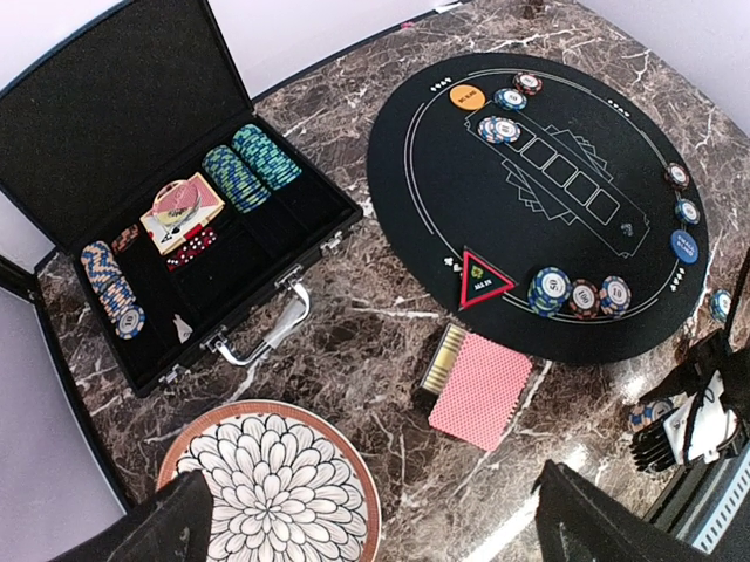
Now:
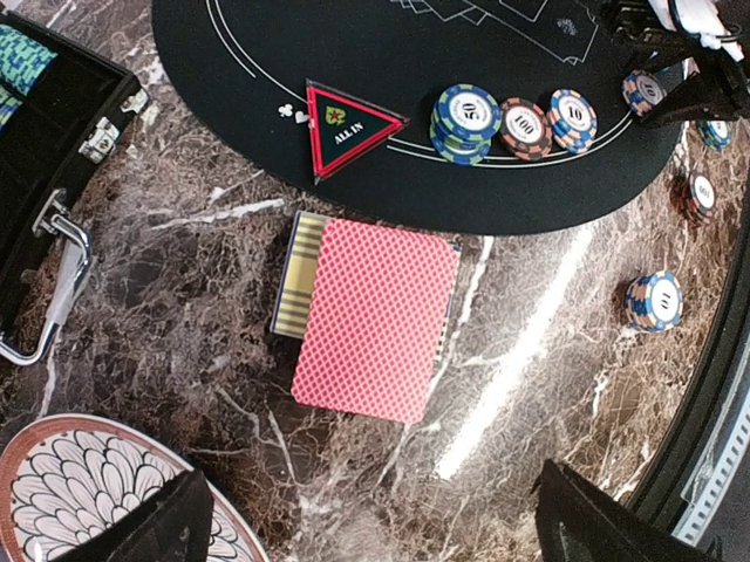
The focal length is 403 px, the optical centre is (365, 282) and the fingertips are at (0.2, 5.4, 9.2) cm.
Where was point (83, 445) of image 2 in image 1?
[268, 426]
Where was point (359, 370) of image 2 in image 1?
[467, 415]
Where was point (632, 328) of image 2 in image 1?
[630, 434]
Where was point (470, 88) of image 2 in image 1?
[556, 270]
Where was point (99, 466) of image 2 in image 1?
[270, 444]
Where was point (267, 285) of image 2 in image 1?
[419, 361]
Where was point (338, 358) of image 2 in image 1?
[458, 406]
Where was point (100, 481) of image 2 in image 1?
[265, 454]
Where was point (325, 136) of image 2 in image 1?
[469, 283]
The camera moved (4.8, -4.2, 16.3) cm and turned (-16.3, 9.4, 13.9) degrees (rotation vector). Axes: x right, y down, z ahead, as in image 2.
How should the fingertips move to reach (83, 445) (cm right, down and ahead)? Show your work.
In image 1: (268, 426)
Lens distortion: too large to triangulate
Depth ≈ 18.7 cm
Right of the camera ≈ -16.9 cm
Down from the camera ≈ 9.8 cm
From the fingertips = (right, down, depth) - fingertips = (-16.9, 9.8, 18.7) - (0.2, 5.4, 9.2) = (-17.1, 4.4, 9.5) cm
Would closing now pinch that exact spot? no
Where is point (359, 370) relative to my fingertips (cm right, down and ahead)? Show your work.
In image 1: (467, 415)
Lens distortion: too large to triangulate
Depth ≈ 18.7 cm
Right of the camera = (x - centre x) · depth / focal length = (359 - 365) · 18.7 / 403 = -0.3 cm
Down from the camera = (y - centre y) · depth / focal length = (370 - 282) · 18.7 / 403 = 4.1 cm
From the fingertips = (right, down, depth) - fingertips = (-0.3, 4.1, 18.7) - (0.2, 5.4, 9.2) = (-0.5, -1.3, 9.5) cm
Would closing now pinch that exact spot? no
